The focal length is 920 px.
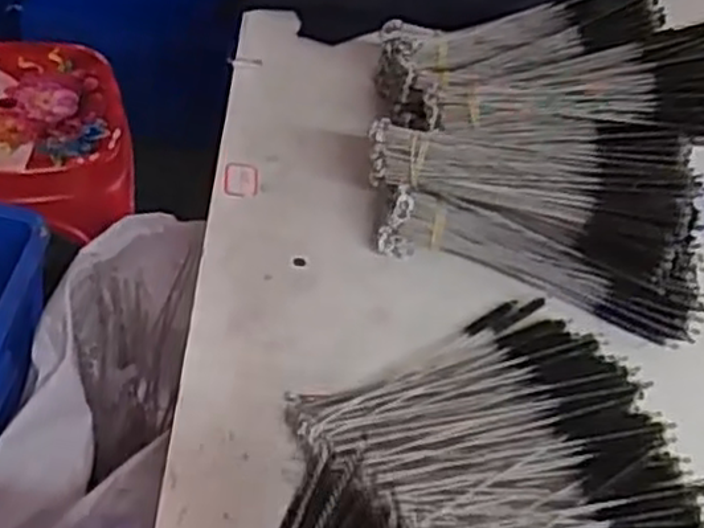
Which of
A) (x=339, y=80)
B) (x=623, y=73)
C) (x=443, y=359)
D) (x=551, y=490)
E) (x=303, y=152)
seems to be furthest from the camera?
(x=339, y=80)

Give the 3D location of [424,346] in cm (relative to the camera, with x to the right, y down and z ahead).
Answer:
(4.3, 5.0, 58.4)

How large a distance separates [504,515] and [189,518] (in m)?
0.161

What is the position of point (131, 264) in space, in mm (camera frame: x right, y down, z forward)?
(-213, 1, 873)

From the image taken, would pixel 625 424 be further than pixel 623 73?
No

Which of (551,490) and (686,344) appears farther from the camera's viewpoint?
(686,344)

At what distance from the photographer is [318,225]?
0.654 meters

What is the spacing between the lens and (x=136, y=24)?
160.1cm

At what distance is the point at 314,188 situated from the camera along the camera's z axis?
687mm

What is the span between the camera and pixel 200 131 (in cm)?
176.4

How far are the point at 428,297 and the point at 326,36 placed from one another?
0.332m

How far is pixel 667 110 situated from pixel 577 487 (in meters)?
0.247

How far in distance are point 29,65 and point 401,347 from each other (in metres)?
0.733

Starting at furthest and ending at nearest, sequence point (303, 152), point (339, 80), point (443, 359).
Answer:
point (339, 80), point (303, 152), point (443, 359)

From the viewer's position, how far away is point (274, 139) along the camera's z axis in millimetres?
699

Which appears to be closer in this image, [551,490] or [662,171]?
[551,490]

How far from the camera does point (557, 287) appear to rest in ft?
2.039

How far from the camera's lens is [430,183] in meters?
0.627

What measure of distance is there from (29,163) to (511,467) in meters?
0.661

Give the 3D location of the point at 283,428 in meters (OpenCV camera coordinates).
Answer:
(-0.039, 0.092, 0.525)

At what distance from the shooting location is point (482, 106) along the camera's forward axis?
2.095 ft

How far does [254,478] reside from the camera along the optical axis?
49.8 cm

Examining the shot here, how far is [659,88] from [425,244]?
6.94 inches
